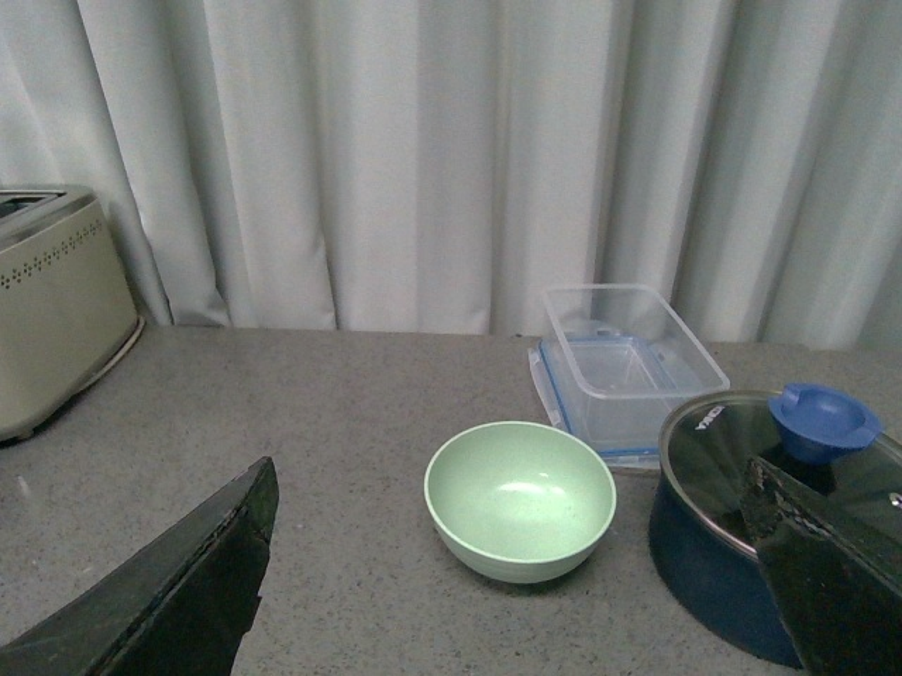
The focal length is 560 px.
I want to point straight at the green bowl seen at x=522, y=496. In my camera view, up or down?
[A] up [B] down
B

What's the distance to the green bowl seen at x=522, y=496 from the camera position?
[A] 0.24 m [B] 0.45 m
B

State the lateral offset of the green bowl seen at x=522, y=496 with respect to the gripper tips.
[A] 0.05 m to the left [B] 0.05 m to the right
B

